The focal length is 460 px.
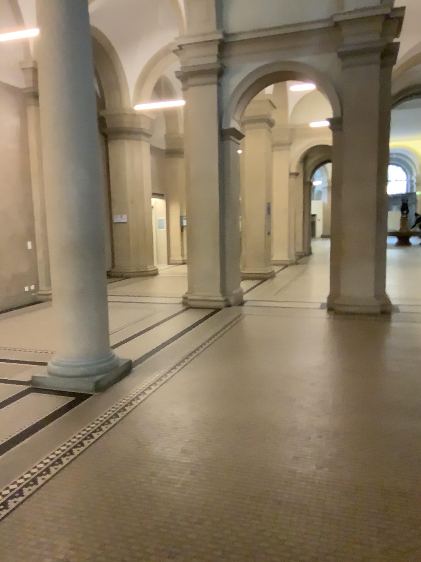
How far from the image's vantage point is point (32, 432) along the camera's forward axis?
343cm

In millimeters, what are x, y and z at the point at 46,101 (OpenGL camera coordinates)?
(-1532, 1626, -4312)

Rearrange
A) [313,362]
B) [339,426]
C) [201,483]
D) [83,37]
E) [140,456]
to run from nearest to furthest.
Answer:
[201,483] → [140,456] → [339,426] → [83,37] → [313,362]

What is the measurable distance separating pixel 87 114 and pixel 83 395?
8.48 feet

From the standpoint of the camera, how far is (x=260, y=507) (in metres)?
2.51

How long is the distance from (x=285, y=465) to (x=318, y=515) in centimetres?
50

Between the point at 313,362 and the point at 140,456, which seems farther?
the point at 313,362

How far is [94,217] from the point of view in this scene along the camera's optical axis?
14.4 ft

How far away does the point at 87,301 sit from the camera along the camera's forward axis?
444 cm

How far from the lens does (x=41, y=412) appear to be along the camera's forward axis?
149 inches

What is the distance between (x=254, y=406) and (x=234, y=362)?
115 centimetres

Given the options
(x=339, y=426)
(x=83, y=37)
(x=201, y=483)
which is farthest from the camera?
(x=83, y=37)

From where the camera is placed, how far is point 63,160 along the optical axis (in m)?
4.28

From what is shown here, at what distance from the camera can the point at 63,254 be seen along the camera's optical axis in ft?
14.5

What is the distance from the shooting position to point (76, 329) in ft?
14.7

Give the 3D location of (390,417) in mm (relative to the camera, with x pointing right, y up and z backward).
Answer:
(1403, -1103, -3574)

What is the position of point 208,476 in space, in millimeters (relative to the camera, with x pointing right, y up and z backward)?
(-8, -1230, -2812)

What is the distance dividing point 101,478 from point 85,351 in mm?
1877

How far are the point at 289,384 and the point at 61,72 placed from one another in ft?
11.7

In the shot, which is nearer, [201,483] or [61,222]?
[201,483]

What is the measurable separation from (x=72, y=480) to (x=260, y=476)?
1.14m

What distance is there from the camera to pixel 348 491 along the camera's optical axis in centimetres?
263

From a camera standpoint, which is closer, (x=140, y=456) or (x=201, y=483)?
(x=201, y=483)
